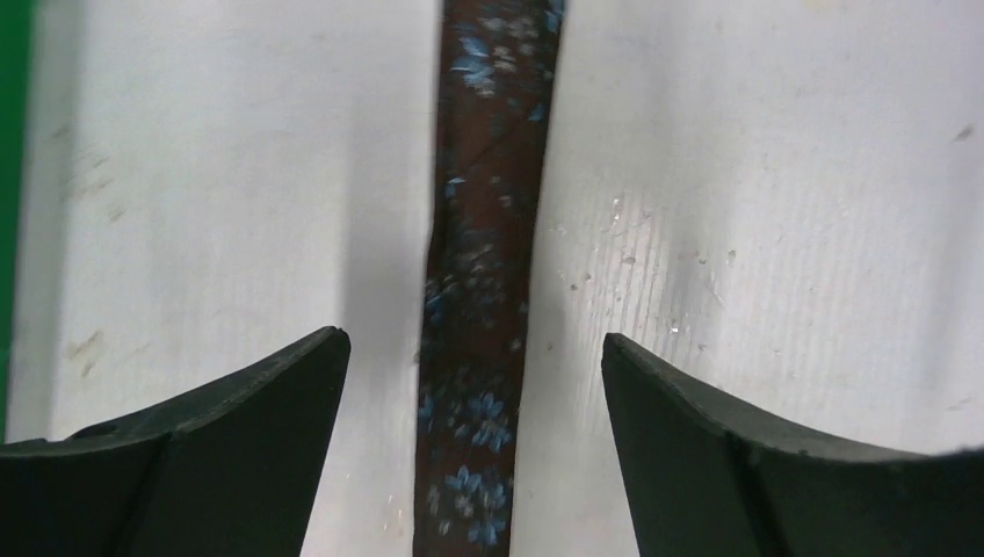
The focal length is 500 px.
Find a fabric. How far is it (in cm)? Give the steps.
Position in the image: (500, 34)
Edges: (428, 274), (528, 281)
Apparent size = √((528 − 428)² + (281 − 274)²) = 100 px
True size ≈ 3.7 cm
Depth = focal length × true size ÷ apparent size = 500 × 3.7 ÷ 100 = 18.5 cm
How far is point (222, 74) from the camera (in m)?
0.177
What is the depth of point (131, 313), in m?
0.189
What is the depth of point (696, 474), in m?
0.080
